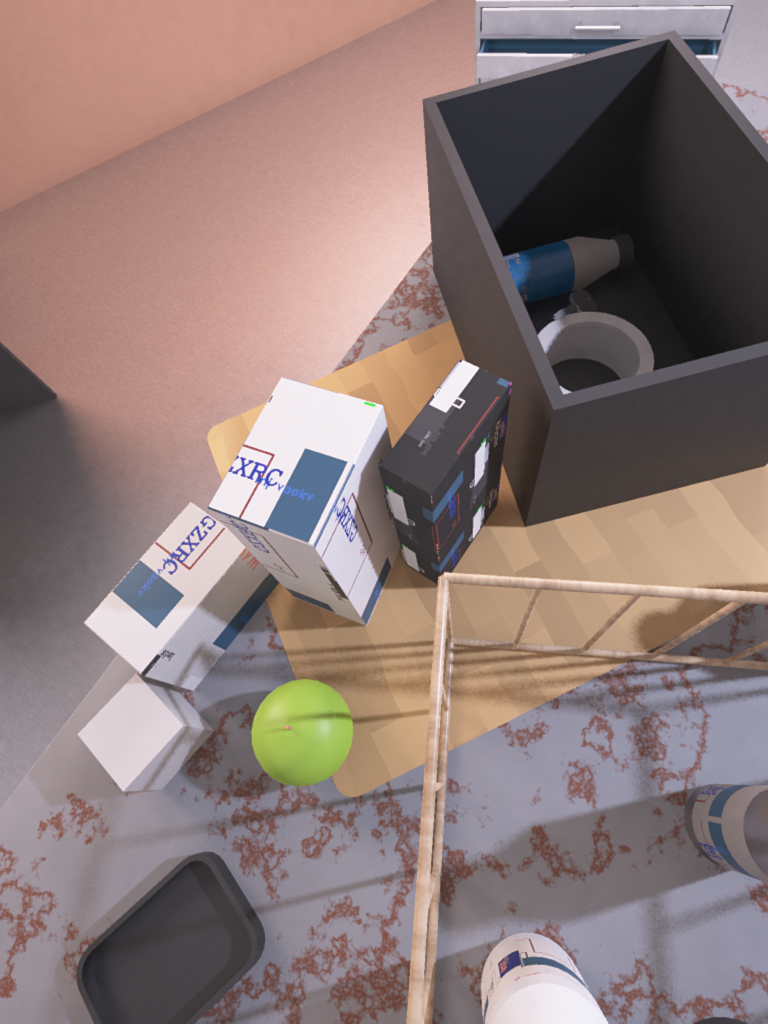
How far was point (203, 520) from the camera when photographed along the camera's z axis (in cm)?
42.3

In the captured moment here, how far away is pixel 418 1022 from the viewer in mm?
226

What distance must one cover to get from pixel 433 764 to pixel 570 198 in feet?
1.727

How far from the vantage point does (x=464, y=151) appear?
0.486 metres

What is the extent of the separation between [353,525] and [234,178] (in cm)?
228.0

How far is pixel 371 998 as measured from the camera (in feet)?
1.190

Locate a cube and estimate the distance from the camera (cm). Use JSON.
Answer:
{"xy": [145, 734], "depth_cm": 39.4}

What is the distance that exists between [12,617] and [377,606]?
4.834 ft

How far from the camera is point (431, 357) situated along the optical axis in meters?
0.559

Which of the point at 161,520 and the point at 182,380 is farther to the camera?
the point at 182,380

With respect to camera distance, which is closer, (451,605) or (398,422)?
(451,605)

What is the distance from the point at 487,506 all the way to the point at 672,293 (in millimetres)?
273

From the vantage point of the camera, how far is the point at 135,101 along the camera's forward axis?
7.265 feet

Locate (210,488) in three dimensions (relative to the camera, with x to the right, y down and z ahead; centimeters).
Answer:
(-48.7, -6.6, 162.9)

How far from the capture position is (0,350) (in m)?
1.624

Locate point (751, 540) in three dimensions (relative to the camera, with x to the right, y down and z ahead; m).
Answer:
(0.284, 0.022, 0.448)

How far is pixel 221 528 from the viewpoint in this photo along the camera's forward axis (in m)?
0.418

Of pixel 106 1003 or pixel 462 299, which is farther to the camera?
pixel 462 299

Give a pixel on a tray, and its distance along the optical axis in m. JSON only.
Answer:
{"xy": [173, 949], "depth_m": 0.384}
